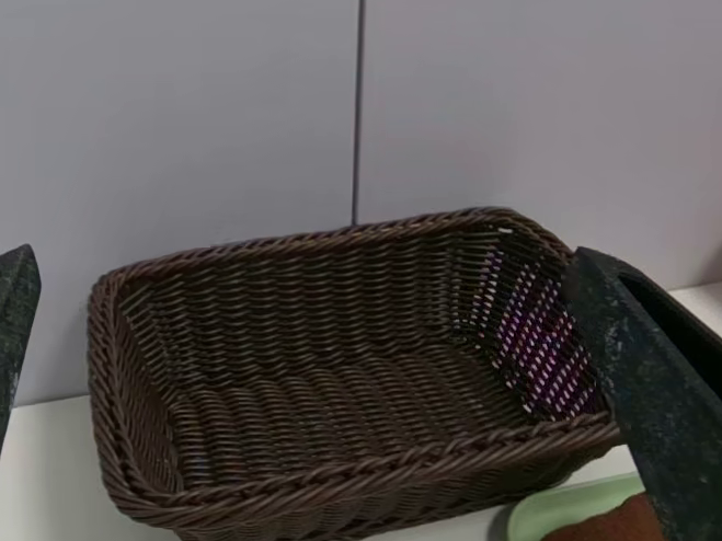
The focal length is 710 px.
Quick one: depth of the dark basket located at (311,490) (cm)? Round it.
32
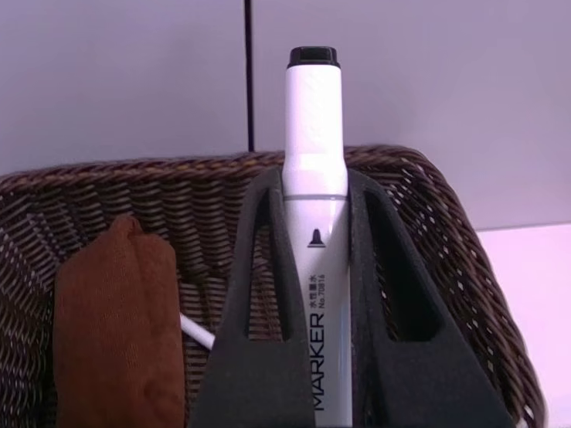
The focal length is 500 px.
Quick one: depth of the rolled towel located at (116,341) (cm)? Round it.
27
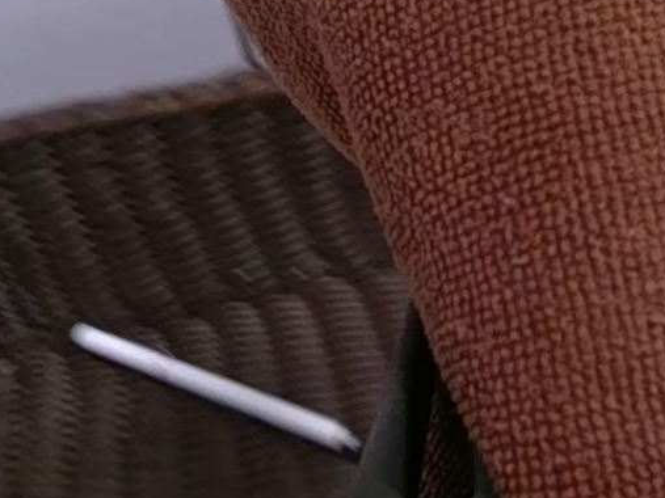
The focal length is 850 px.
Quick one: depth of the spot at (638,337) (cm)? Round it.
7
